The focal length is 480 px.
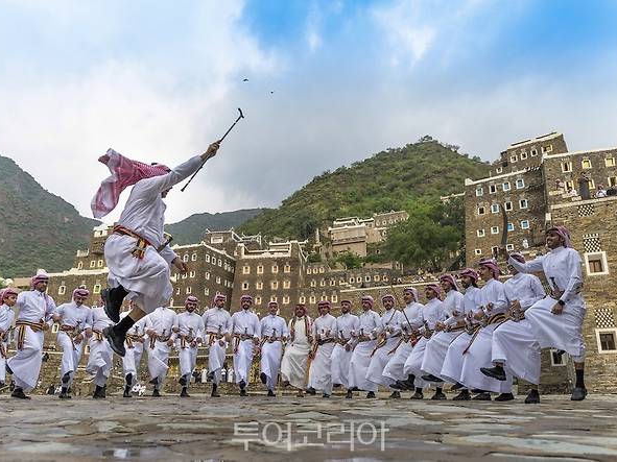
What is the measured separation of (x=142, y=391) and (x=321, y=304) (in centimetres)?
877

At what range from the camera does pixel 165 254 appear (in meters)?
6.53

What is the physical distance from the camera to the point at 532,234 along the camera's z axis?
160ft

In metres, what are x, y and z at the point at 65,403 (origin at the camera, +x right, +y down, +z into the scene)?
(-3.48, 2.47, 6.79)

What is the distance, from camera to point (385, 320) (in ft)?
35.0

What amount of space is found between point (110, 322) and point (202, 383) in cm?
2154

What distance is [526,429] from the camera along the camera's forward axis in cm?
309

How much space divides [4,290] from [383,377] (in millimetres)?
7726

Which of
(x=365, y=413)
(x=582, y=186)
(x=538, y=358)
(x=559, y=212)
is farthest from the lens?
(x=582, y=186)

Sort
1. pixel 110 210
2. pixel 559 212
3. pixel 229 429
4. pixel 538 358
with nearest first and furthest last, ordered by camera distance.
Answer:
1. pixel 229 429
2. pixel 110 210
3. pixel 538 358
4. pixel 559 212

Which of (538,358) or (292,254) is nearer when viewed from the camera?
(538,358)

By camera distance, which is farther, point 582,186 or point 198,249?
point 198,249

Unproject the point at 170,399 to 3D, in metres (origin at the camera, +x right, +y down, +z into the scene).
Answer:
(-2.36, 2.89, 8.14)

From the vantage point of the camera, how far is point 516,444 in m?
2.42

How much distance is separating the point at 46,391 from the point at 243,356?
13553mm

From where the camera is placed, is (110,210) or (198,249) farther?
(198,249)

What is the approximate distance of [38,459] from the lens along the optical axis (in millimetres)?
1991

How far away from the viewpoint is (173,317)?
11449 millimetres

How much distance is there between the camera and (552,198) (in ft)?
128

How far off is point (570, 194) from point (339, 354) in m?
23.0

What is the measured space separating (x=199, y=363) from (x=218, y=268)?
24.3 metres

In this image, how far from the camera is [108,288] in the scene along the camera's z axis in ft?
19.3

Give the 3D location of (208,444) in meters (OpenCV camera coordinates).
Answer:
(-0.52, 1.11, 2.47)
